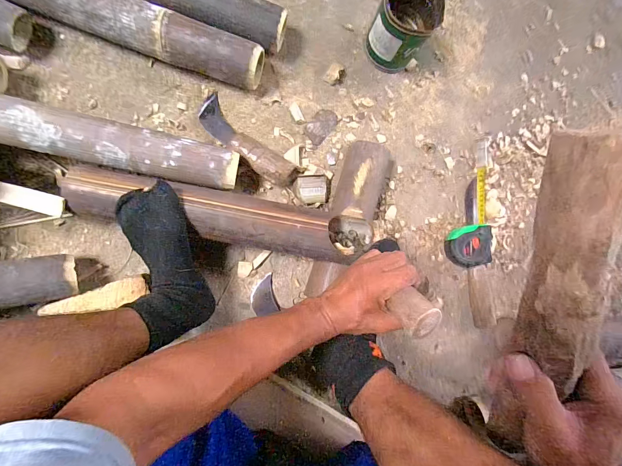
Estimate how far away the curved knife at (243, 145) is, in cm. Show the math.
Opposite edges: (202, 104), (292, 185)
Physical size across the view: about 21.0 cm
Size in pixels = sqrt((292 - 202)^2 + (185 - 104)^2) = 121 px
Focal length: about 310 px
Depth = focal length * physical size / size in pixels = 310 * 21.0 / 121 = 53.8 cm
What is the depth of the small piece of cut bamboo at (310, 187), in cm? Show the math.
Opposite edges: (292, 188), (328, 188)
Physical size across the view: about 6.6 cm
Size in pixels = 328 - 292 = 36 px
Depth = focal length * physical size / size in pixels = 310 * 6.6 / 36 = 56.8 cm
